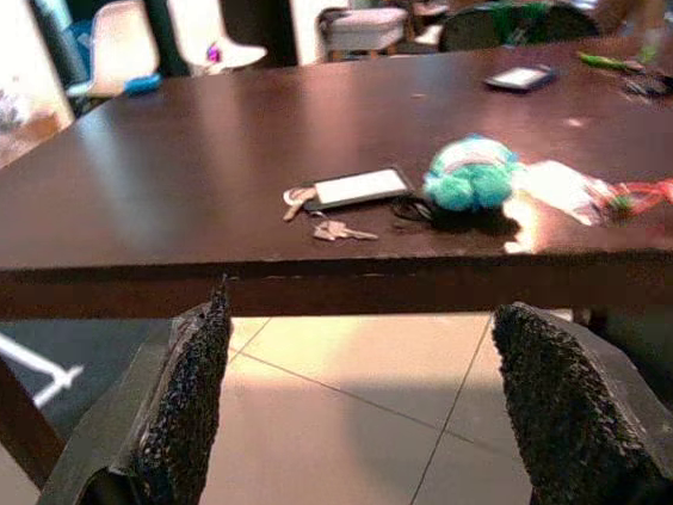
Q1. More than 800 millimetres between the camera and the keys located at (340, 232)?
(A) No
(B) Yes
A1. (A)

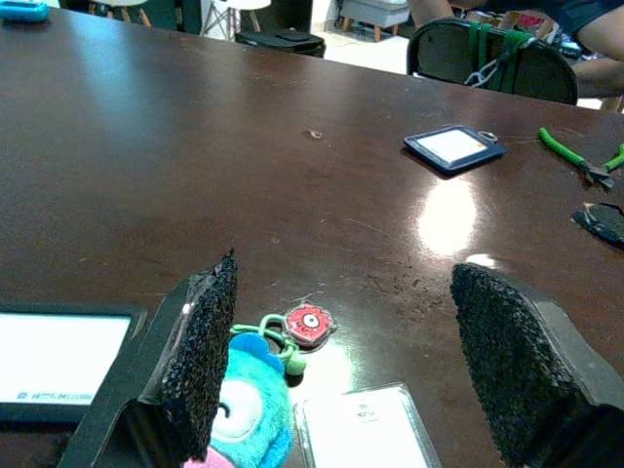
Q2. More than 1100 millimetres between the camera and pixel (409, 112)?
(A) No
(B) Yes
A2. (A)

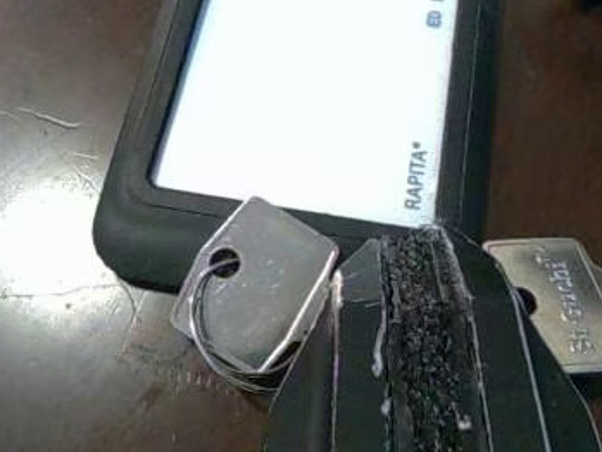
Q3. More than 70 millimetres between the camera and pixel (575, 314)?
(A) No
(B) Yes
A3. (B)

